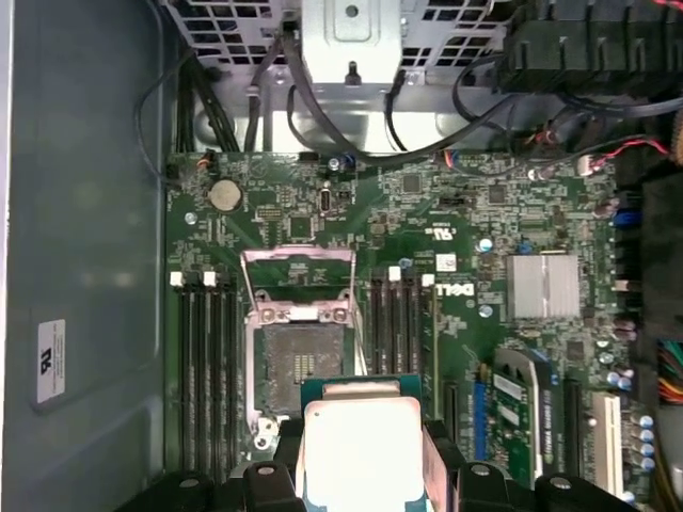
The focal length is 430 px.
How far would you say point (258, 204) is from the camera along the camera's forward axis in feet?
0.919

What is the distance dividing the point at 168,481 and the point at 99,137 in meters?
0.167

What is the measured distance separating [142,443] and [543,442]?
223 mm

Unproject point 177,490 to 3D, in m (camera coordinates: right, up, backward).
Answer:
(-0.037, -0.053, -0.096)

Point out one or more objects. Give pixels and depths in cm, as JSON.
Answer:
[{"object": "cpu", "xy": [363, 449], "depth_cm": 14.9}]

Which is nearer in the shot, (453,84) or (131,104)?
(131,104)

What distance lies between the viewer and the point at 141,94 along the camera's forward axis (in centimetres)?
24.7

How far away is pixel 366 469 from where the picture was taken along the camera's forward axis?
15.0 cm

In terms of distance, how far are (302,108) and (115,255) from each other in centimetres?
15.9

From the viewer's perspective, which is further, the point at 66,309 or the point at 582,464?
the point at 582,464

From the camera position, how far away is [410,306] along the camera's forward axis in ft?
0.903

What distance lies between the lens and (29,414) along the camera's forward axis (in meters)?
0.151

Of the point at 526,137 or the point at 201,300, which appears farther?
the point at 526,137

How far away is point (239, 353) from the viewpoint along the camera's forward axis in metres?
0.274

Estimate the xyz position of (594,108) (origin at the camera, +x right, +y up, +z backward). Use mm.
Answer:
(135, 81, -222)

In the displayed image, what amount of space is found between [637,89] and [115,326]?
1.018 feet

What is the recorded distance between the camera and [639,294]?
277 mm

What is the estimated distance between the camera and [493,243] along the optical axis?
0.933ft
